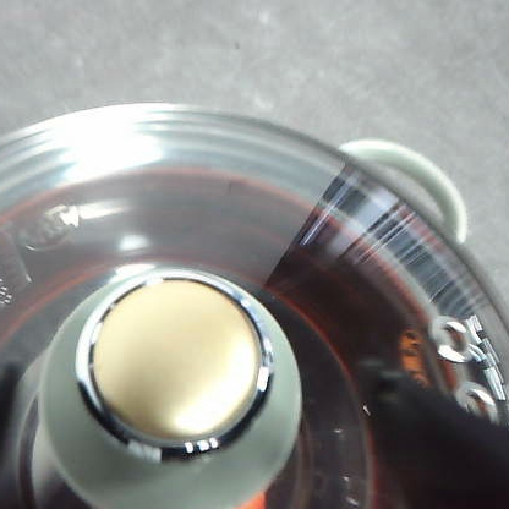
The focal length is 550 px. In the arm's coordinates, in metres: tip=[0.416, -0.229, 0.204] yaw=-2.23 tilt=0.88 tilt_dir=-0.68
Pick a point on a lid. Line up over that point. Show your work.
Lid: pixel (164, 239)
Going straight down, the gripper lands at: (190, 377)
Gap right in the picture: about -0.009 m
Gap up in the picture: about 0.089 m
Picture right, in the arm's axes = (cos(yaw), sin(yaw)) = (cos(-2.23), sin(-2.23)) = (-0.612, -0.790)
Picture up, in the arm's axes = (-sin(yaw), cos(yaw)) = (0.790, -0.612)
Move = gap right * picture right + gap up * picture up = -0.009 * (-0.612, -0.790) + 0.089 * (0.790, -0.612) = (0.076, -0.047) m
Target = tip + move = (0.416, -0.229) + (0.076, -0.047) = (0.492, -0.276) m
Distance to move = sqrt(0.076^2 + (-0.047)^2) = 0.089 m
Lined up already (within 0.02 m)? 0.089 >= 0.02, so no
